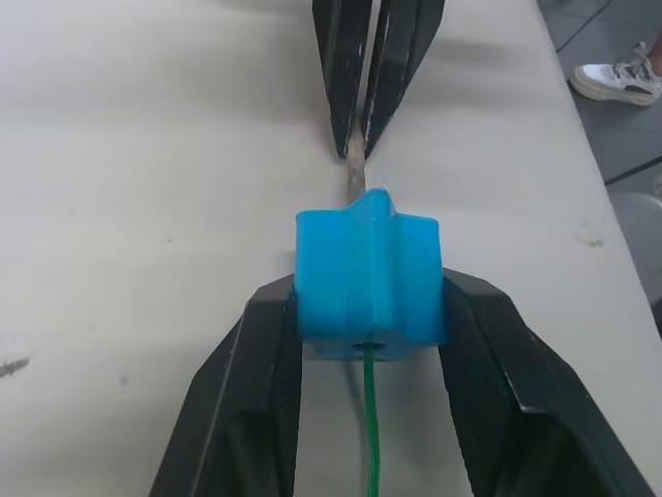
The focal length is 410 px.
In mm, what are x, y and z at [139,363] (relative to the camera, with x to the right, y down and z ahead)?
(-43, 26, 90)

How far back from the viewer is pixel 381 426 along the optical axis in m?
0.09

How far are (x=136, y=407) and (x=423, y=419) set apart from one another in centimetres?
6.2

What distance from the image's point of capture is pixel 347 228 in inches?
3.38

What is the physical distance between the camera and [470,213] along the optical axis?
0.375 ft

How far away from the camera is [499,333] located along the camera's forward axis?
0.07m

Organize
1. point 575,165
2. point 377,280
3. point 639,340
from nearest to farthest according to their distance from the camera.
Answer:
point 377,280, point 639,340, point 575,165

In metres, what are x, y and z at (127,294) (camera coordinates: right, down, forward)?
(-0.048, 0.011, 0.097)

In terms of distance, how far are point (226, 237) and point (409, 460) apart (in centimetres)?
6.7

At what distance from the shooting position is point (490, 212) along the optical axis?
0.12 meters

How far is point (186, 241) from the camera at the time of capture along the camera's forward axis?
0.340 feet

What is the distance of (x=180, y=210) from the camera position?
0.11 meters

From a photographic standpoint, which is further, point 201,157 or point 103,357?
point 201,157

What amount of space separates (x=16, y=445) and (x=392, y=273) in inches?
3.29

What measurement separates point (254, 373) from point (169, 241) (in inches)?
2.18

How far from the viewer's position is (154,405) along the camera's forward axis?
8.6cm

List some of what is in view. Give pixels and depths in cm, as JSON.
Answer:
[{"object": "blue block", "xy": [369, 280], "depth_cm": 7.7}]
